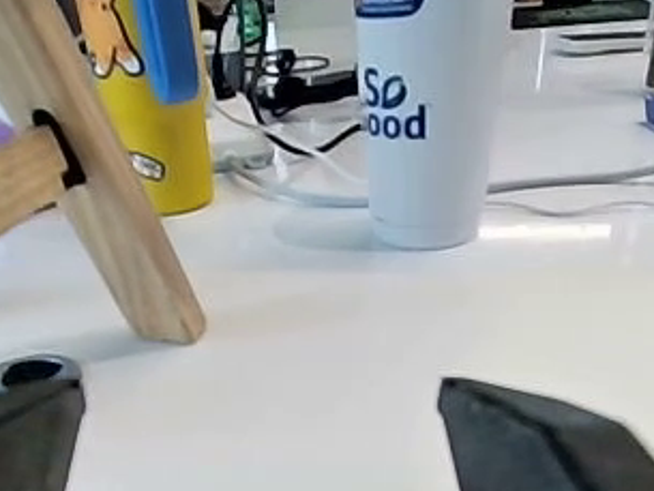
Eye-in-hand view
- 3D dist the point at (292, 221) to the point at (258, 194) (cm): 7.9
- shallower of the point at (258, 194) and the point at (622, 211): point at (622, 211)
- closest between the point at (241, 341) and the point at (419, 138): point at (241, 341)
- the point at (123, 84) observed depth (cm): 47.7
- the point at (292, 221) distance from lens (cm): 48.2
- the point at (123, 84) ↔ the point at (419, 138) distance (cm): 21.9
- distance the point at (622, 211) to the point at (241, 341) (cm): 26.9
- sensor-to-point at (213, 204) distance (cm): 53.0
